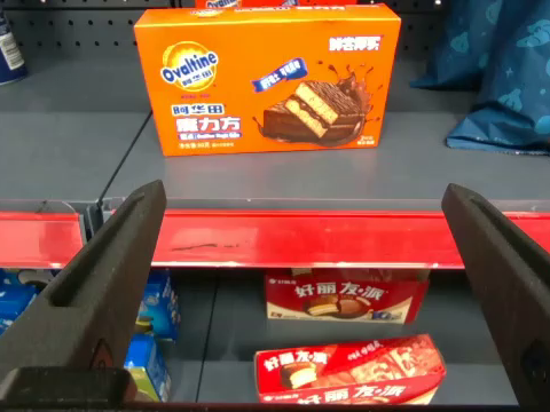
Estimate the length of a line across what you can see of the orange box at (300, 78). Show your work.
Physical size ≈ 17.4 cm
Endpoints: (146, 82), (390, 77)
Size in the image = sqrt((390 - 146)^2 + (82 - 77)^2) = 244 px
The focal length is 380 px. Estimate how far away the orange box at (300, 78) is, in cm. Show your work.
Depth = focal length * physical size / size in the image = 380 * 17.4 / 244 = 27.1 cm
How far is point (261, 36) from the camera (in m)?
0.251
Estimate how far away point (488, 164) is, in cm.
28.9
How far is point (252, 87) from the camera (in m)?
0.272
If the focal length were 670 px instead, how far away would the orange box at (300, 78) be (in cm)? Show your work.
Depth = focal length * physical size / size in the image = 670 * 17.4 / 244 = 47.8 cm
